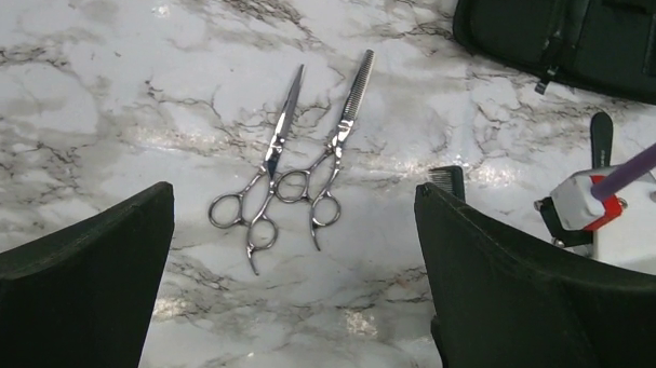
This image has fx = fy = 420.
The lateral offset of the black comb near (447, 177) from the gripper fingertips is 0.12 meters right.
